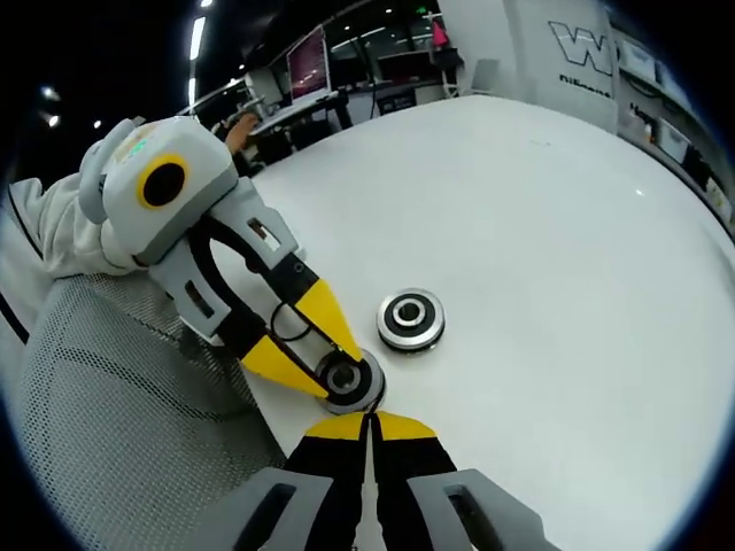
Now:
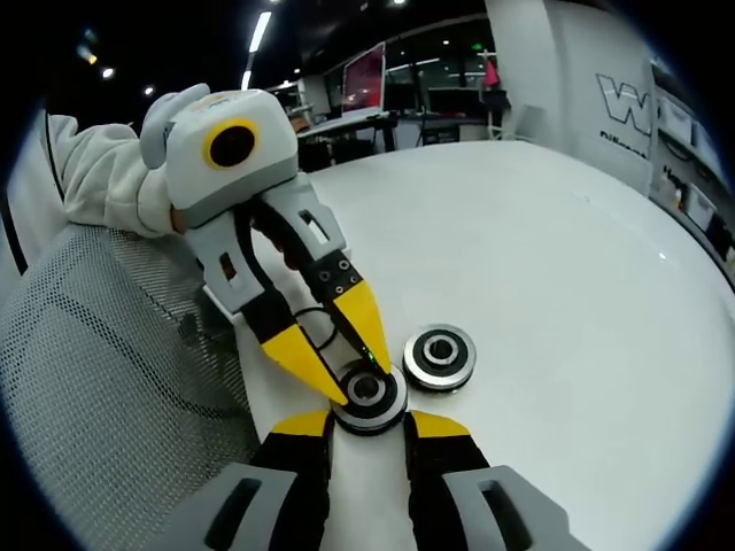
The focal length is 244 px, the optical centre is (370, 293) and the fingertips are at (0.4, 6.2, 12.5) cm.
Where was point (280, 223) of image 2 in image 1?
[233, 236]
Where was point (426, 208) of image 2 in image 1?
[383, 181]
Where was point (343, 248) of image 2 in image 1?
[296, 249]
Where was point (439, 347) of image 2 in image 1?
[407, 310]
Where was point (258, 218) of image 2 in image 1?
[214, 234]
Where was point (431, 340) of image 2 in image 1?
[399, 305]
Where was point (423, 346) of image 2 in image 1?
[392, 312]
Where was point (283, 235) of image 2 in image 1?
[239, 246]
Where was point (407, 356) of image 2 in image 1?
[379, 324]
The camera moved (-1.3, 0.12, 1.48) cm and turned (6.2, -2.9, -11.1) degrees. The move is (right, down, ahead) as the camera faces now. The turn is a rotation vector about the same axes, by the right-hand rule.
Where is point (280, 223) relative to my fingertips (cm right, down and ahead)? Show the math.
Match in image 1: (233, 236)
Lens distortion: too large to triangulate
Depth ≈ 13.3 cm
Right of the camera ≈ -5.3 cm
Down from the camera ≈ -4.2 cm
From the fingertips = (right, down, depth) - fingertips = (-5.3, -4.2, 13.3) - (0.4, 6.2, 12.5) = (-5.7, -10.4, 0.8) cm
Between the fingers? no
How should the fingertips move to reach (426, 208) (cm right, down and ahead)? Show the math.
Match in image 1: (383, 181)
Lens distortion: small
With the camera's turn undone = (383, 181) rotated by (-6.2, 2.9, 11.1) degrees = (413, 216)
Disparity in x = 413 - 426 = -13 px
Pixels from centre = 413 - 370 = 43 px
Depth = (focal length · move right - pixels from centre · move ahead) / disparity = (244 · (-1.3) - 43 · 1.48) / (-13) = (-317.2 - 63.64) / (-13) = -380.84 / (-13) = 29.3 cm
Right of the camera ≈ 7.1 cm
Down from the camera ≈ -10.9 cm
From the fingertips = (right, down, depth) - fingertips = (7.1, -10.9, 29.3) - (0.4, 6.2, 12.5) = (6.7, -17.1, 16.8) cm
Between the fingers? no
